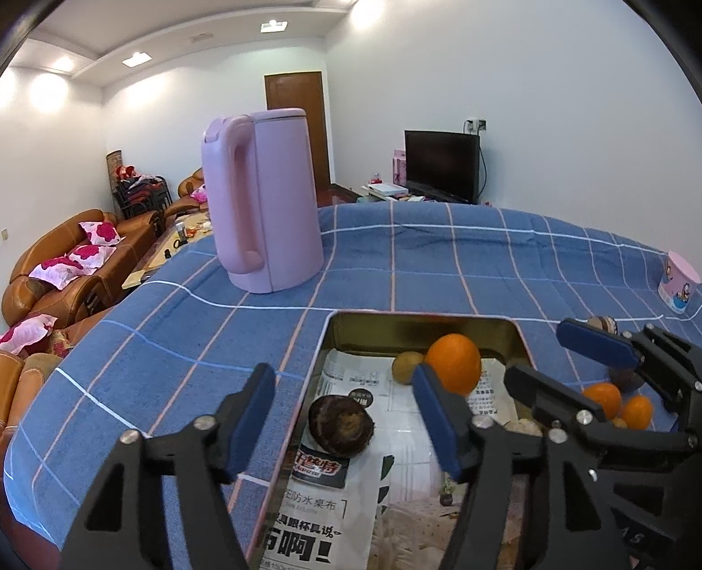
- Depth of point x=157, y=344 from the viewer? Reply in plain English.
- Point x=157, y=344 lies at roughly 22.2 centimeters from the camera.
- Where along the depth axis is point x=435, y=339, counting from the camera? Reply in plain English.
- The z-distance from the camera to point x=435, y=339 is 20.9 centimeters.
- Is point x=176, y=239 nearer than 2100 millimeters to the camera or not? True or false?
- true
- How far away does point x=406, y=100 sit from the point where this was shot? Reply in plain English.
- The camera is separated from point x=406, y=100 by 195.7 centimeters.
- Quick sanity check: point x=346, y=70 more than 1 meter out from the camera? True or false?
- true
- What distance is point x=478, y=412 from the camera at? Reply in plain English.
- The distance between the lens and point x=478, y=412 is 16.7 centimeters.
